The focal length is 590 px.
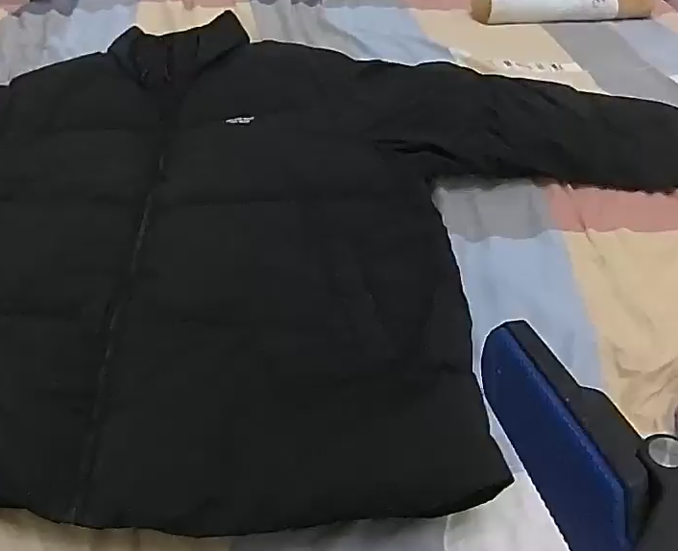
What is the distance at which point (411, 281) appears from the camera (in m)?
0.50

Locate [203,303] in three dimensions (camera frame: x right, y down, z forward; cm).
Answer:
(-10.6, 2.4, 45.9)

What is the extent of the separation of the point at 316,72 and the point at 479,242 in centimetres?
30.9

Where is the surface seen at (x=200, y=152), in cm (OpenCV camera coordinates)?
(-15.1, -13.4, 62.0)

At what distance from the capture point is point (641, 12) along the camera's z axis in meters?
1.01

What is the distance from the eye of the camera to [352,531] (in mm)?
379

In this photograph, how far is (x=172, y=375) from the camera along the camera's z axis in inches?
15.92

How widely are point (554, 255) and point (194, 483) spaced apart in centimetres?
40.2

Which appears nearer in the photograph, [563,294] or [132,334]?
[132,334]

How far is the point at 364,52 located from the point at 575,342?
1.805 ft

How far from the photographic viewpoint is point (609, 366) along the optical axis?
0.48 m

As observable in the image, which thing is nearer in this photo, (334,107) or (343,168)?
(343,168)

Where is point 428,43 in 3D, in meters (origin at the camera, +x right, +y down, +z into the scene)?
(0.151, -0.356, 0.873)

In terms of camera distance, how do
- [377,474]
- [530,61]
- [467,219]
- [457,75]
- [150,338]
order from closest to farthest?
[377,474] < [150,338] < [467,219] < [457,75] < [530,61]

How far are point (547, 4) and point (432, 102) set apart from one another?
493mm

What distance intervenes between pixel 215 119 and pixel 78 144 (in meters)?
0.17

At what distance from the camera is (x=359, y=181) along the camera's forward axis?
1.926 feet

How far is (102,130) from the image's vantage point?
2.126 feet

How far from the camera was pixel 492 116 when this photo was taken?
643 mm

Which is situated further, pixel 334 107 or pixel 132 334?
pixel 334 107

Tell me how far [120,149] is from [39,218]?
142 mm

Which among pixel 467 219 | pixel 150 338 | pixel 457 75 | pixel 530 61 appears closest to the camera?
pixel 150 338

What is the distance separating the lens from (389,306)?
1.567 ft
